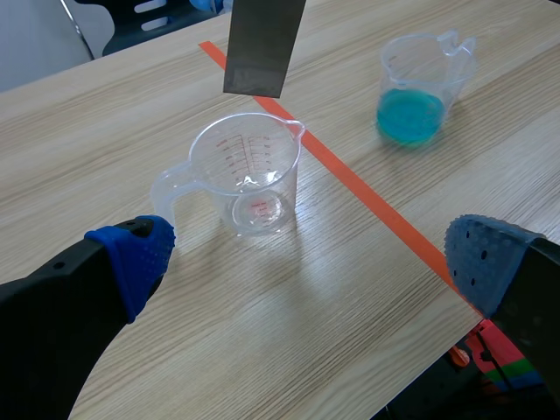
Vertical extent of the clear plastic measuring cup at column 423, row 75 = 0.078 m
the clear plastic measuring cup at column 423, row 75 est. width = 0.080 m
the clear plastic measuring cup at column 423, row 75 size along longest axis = 0.120 m
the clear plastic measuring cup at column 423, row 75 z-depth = 0.387 m
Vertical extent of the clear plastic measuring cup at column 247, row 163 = 0.086 m
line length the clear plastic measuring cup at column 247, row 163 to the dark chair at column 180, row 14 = 0.931 m
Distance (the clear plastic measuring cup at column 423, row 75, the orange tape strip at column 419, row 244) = 0.198 m
